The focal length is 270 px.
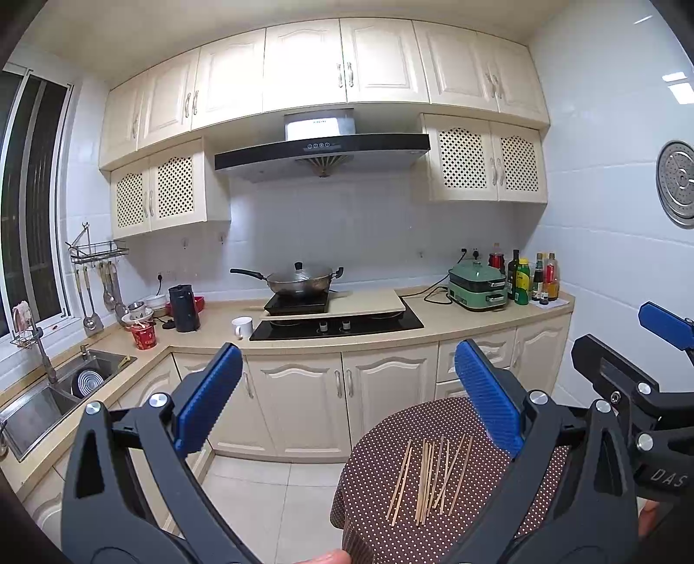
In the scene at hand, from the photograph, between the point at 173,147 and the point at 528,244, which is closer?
the point at 173,147

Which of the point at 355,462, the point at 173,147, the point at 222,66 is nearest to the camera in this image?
the point at 355,462

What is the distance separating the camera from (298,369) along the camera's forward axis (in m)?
1.011

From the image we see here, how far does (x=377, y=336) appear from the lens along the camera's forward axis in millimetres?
1030

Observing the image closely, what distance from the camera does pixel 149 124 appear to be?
0.936m

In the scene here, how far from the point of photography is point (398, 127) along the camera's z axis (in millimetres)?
1243

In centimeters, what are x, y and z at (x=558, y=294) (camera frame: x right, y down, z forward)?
(114.7, 14.4, 112.3)

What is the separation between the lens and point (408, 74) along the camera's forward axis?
0.935 meters

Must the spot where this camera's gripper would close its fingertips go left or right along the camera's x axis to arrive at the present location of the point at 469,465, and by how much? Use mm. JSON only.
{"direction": "right", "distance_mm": 276}

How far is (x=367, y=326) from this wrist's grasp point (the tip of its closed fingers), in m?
1.013

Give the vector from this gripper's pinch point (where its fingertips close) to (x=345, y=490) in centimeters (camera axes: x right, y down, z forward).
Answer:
(-0.5, 43.6, 29.2)

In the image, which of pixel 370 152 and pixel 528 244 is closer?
pixel 370 152

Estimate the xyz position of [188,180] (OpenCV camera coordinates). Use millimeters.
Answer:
(-792, -434, 1107)

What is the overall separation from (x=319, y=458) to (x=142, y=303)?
128.4 centimetres

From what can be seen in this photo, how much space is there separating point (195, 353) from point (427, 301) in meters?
1.168

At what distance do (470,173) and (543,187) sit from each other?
49.4 cm

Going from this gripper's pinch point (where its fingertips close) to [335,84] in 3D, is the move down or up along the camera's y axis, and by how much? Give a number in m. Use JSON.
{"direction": "up", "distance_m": 0.809}

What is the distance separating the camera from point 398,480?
43.5 centimetres

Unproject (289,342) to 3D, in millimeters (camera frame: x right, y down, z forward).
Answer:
(-235, 299, 1025)

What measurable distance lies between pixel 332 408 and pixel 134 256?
4.982ft

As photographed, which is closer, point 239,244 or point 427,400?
point 427,400

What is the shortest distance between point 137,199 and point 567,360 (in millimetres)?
2513

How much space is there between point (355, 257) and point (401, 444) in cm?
108.0

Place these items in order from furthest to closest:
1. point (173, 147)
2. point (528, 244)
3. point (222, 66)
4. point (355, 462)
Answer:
point (528, 244), point (173, 147), point (222, 66), point (355, 462)

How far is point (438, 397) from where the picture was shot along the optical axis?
1060mm

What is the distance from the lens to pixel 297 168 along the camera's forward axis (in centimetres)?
129.6

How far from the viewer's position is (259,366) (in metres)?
1.006
